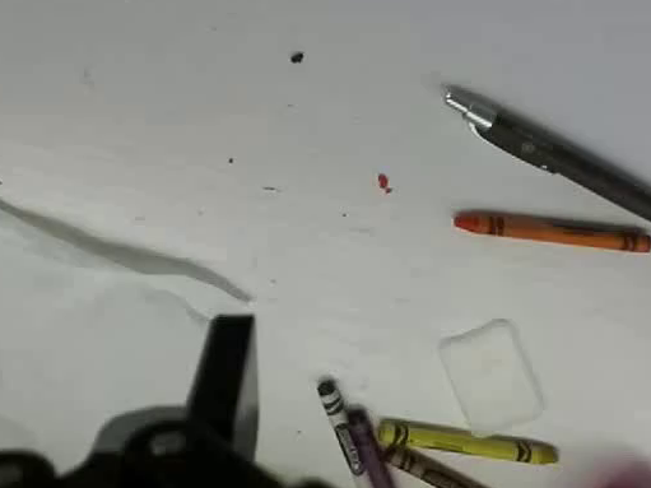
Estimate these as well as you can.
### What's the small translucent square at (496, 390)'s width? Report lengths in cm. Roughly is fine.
4 cm

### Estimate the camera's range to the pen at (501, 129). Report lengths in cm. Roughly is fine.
40 cm

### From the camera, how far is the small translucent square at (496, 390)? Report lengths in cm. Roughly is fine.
44 cm

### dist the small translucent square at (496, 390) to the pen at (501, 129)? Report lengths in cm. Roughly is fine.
13 cm

